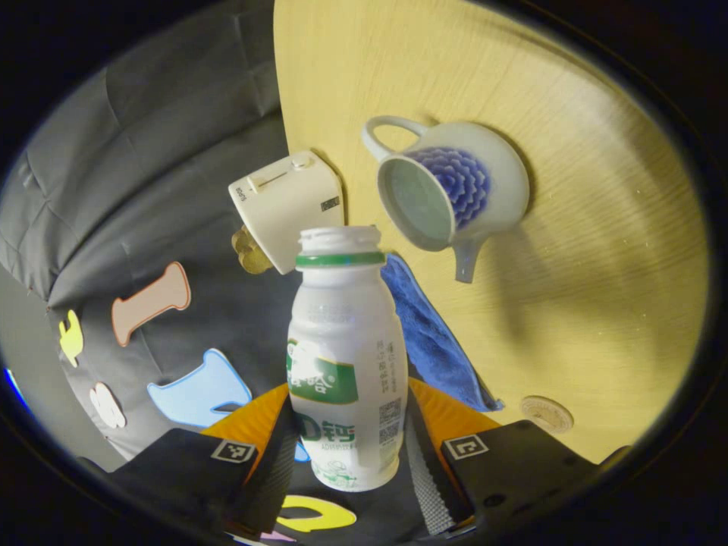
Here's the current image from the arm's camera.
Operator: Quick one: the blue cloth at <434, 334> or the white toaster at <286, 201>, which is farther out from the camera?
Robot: From the camera's viewpoint, the farther of the white toaster at <286, 201> and the blue cloth at <434, 334> is the blue cloth.
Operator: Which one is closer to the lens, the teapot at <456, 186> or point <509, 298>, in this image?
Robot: Of the two, the teapot at <456, 186> and point <509, 298>, the one nearest the camera is the teapot at <456, 186>.
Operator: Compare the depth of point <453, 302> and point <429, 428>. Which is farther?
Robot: Of the pair point <453, 302> and point <429, 428>, the one farther out is point <453, 302>.
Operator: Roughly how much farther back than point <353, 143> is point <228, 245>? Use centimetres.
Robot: The depth of point <228, 245> minus the depth of point <353, 143> comes out to 24.6 centimetres.
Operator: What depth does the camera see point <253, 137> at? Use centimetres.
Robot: From the lens, point <253, 137> is about 57.9 centimetres away.
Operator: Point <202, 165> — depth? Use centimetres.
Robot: The camera's distance to point <202, 165> comes out to 54.3 centimetres.
